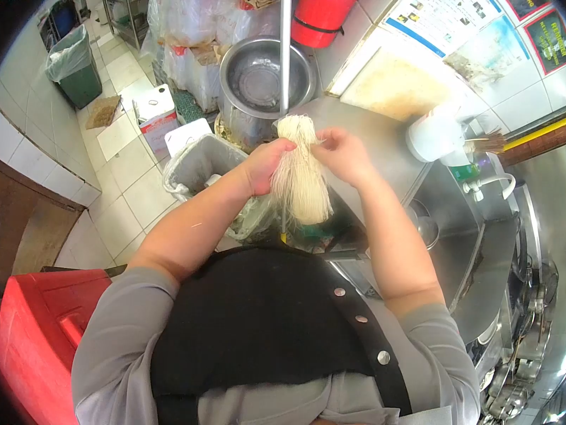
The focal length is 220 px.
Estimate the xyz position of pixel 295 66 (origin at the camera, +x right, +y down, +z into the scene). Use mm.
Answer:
(35, -489, 609)

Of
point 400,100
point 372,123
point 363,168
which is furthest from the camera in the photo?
point 372,123

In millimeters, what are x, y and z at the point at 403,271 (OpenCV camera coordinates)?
(186, 92, 292)

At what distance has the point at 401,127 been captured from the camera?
66.0 cm

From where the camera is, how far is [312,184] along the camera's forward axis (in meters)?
0.400

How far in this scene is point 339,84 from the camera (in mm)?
548

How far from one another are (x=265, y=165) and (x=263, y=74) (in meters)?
0.518

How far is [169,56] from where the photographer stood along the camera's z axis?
801mm

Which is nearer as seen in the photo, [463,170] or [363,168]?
[363,168]

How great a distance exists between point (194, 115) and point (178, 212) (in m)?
0.948

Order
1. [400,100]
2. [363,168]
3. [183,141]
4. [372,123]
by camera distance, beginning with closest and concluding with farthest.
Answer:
[363,168] < [400,100] < [372,123] < [183,141]

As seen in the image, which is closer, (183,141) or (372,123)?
(372,123)

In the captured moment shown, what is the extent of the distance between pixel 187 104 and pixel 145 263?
1075 millimetres

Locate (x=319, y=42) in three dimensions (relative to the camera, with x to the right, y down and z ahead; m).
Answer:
(0.095, -0.482, 0.472)

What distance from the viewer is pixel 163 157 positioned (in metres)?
1.230

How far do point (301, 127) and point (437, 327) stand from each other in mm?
396

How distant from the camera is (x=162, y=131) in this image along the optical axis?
3.431 feet

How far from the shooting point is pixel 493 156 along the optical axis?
1.791 feet

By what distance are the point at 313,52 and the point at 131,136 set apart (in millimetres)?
1302

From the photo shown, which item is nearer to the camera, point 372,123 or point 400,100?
point 400,100

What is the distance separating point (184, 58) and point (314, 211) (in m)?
0.966

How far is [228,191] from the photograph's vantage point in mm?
331

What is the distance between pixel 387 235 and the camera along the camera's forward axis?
0.308 metres
